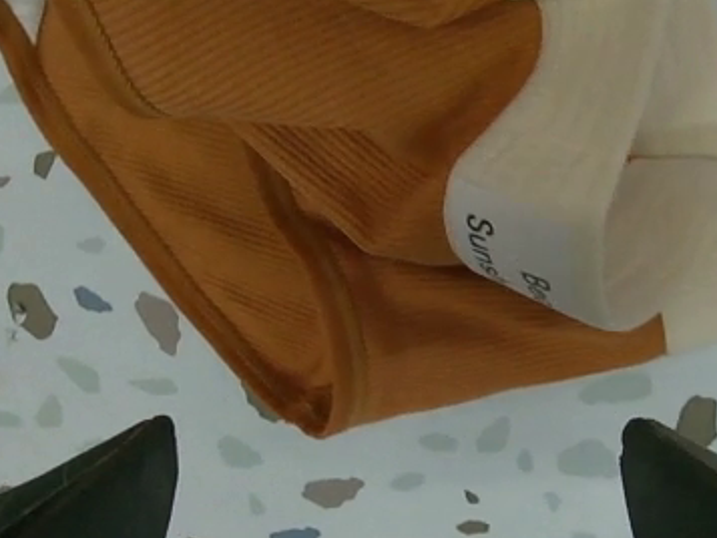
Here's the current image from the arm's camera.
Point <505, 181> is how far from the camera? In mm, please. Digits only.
147
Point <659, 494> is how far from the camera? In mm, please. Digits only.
123
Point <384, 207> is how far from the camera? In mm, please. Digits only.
172
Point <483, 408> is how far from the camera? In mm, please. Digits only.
235
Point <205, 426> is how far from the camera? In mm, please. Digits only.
253
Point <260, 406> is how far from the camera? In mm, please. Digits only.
247
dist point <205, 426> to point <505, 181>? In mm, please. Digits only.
146
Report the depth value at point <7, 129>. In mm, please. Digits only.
226
